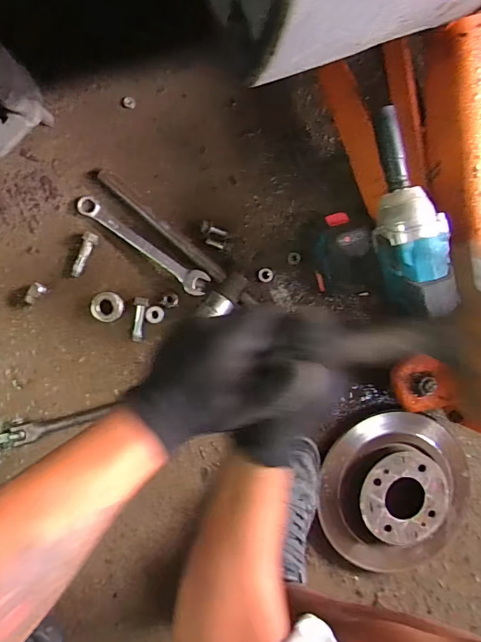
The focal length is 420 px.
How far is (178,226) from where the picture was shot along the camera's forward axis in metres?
0.591

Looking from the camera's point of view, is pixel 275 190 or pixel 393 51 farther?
pixel 275 190

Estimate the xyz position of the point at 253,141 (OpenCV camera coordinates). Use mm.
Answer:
(19, -259, 606)

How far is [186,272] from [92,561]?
42.3 centimetres

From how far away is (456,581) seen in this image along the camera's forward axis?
0.678 meters

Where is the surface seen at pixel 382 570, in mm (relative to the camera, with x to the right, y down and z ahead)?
(215, 377, 635)

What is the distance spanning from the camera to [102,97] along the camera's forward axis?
0.578 metres

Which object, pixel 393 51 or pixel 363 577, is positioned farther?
pixel 363 577

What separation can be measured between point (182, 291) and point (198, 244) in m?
0.070

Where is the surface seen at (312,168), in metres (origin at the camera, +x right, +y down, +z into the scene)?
(0.105, -0.221, 0.611)

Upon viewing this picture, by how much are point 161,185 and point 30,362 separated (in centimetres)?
30.0

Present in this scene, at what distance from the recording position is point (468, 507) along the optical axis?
66.5 centimetres

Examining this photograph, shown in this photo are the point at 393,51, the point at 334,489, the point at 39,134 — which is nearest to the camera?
the point at 393,51

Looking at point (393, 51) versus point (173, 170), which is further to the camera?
point (173, 170)

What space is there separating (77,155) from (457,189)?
1.574ft

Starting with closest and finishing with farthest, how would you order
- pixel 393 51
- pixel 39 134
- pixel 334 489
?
1. pixel 393 51
2. pixel 39 134
3. pixel 334 489

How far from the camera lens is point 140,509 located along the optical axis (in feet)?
1.953

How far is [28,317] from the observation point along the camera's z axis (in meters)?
0.563

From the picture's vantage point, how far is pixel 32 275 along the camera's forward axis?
561mm

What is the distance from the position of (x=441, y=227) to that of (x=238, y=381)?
0.820 ft

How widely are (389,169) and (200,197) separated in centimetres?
27.9

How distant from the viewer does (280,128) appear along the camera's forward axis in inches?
23.91

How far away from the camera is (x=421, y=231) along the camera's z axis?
39.9 centimetres
